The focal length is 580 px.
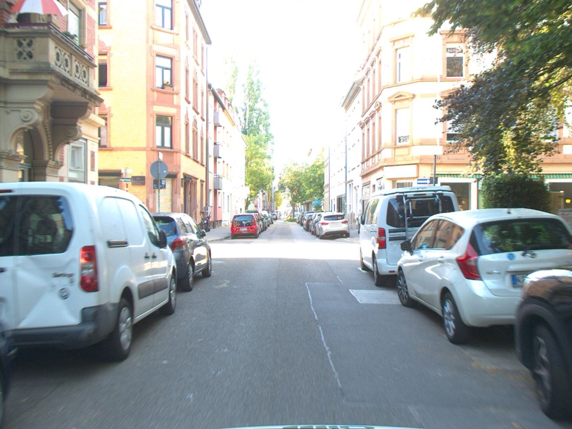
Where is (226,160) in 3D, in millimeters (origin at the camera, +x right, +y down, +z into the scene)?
(-6241, -5338, 60374)

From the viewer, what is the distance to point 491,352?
6396mm

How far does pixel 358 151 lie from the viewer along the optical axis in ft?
151

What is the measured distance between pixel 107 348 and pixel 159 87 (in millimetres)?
33465

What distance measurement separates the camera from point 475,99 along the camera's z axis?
499 inches

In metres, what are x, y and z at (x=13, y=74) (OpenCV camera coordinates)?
(-5.75, -2.82, 12.29)

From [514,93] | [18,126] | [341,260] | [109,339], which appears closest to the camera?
[109,339]

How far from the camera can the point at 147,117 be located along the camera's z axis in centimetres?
3269

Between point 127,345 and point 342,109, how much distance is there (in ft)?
173

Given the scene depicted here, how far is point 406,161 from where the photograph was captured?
31.7m

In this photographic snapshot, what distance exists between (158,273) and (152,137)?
26.4 metres

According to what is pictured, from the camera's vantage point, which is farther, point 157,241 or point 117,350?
point 157,241

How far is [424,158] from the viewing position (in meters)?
31.0

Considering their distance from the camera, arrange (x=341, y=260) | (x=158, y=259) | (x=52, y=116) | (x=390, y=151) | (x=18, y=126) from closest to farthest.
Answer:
(x=158, y=259)
(x=18, y=126)
(x=52, y=116)
(x=341, y=260)
(x=390, y=151)

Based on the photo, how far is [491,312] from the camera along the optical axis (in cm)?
643

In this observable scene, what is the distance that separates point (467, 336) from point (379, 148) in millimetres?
29345

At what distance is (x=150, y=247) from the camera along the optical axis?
23.9 feet

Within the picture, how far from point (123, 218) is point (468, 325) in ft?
13.5

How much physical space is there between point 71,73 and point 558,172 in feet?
84.8

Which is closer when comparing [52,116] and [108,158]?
[52,116]

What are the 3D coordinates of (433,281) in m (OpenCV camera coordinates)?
(2.00, 0.86, 7.79)

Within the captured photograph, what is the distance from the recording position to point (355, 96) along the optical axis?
47.2 metres

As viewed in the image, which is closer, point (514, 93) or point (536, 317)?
point (536, 317)
